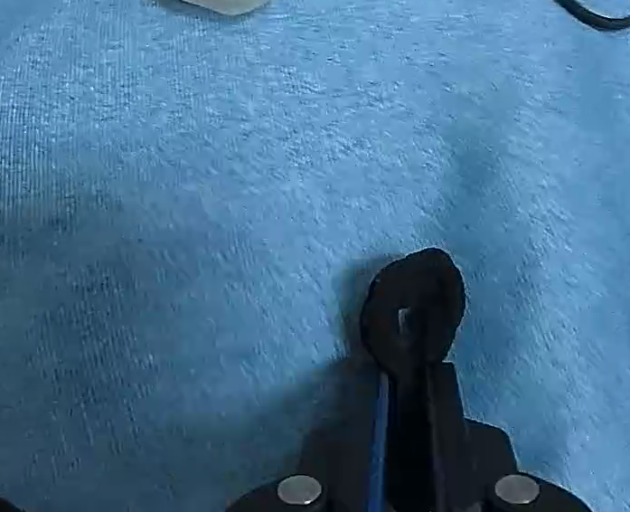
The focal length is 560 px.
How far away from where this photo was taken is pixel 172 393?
0.391 ft

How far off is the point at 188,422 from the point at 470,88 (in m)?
0.120

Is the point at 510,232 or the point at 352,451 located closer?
the point at 352,451

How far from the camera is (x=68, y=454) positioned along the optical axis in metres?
0.111

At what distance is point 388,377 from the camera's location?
4.59 inches

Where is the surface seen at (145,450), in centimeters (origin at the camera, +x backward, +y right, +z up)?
(-11.4, -3.8, -4.2)

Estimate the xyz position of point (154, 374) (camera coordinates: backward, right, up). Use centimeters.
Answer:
(-12.0, -3.7, -2.6)

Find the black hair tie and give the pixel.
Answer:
(414, 306)

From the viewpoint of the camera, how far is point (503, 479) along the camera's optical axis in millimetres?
79

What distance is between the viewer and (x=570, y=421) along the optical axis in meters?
0.121

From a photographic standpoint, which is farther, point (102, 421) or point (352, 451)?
point (102, 421)

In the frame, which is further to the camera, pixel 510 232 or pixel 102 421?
pixel 510 232

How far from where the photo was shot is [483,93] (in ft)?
0.509

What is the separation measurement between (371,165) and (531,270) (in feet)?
0.164

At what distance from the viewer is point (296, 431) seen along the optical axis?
11.8cm

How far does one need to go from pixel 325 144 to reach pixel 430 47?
0.164 ft

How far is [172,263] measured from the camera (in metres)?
0.130
